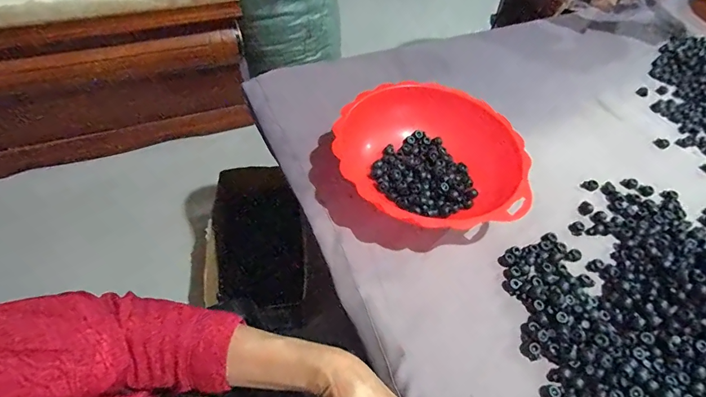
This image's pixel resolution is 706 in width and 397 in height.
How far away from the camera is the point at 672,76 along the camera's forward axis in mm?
775

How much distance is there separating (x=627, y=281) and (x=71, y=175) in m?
1.427

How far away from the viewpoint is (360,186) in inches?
18.11

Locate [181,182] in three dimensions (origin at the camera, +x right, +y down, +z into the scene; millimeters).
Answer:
(-541, -49, 1247)

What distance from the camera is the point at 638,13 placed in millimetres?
946

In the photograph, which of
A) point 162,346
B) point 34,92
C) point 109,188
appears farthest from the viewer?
point 109,188

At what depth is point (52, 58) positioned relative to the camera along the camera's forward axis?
97.7cm

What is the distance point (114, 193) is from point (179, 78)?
39.5cm

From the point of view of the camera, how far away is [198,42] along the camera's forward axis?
1.080m

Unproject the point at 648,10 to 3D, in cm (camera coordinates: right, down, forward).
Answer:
(71.6, -45.3, 95.2)

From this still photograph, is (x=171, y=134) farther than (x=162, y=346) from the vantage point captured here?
Yes

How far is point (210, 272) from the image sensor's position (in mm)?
882

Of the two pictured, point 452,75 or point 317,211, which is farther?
point 452,75

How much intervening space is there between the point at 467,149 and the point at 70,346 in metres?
0.495

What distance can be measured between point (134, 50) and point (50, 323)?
97.6 cm

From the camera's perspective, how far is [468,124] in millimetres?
563

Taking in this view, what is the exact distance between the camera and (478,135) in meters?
0.553

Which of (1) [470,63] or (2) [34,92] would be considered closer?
(1) [470,63]

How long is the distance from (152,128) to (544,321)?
4.114 feet

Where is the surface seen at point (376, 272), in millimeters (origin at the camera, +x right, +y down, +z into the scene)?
(28, 87, 466)

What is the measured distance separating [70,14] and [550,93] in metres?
1.054

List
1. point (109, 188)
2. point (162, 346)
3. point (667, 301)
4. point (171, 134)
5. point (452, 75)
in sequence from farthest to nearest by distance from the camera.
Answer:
point (171, 134)
point (109, 188)
point (452, 75)
point (667, 301)
point (162, 346)

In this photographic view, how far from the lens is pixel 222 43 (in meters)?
1.105
